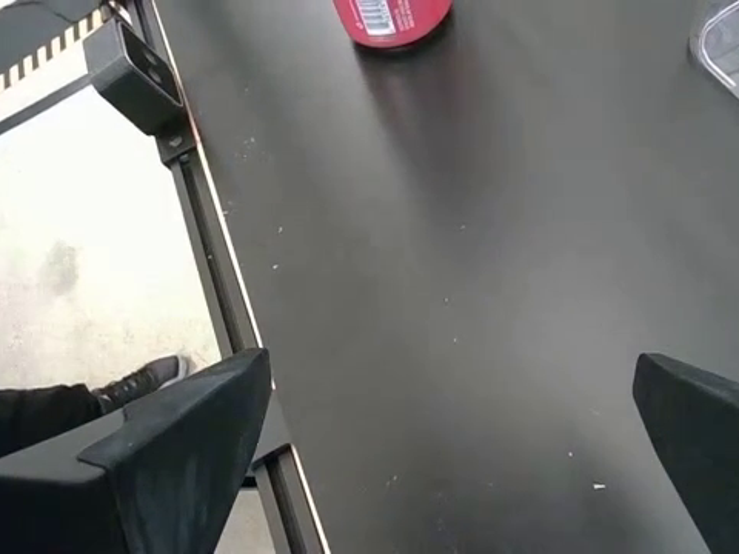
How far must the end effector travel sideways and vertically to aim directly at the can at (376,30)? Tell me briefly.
3cm to the left and 9cm up.

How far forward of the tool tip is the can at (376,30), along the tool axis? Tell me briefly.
It's 21cm.

